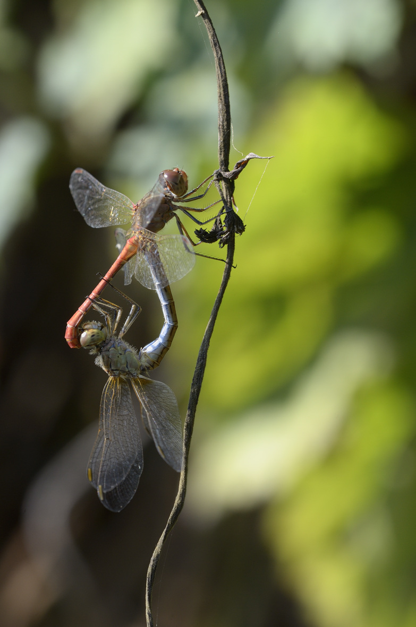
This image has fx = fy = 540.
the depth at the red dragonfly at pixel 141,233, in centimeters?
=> Somewhere near 10.5 cm.
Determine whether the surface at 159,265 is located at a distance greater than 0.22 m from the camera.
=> No.
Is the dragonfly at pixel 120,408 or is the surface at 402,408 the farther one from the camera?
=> The surface at 402,408 is the farther one.
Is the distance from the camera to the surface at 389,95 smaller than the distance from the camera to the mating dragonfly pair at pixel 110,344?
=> No.
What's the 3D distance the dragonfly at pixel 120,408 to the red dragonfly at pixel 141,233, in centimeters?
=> About 3.6 cm apart.
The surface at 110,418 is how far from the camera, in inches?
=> That's 4.3 in.
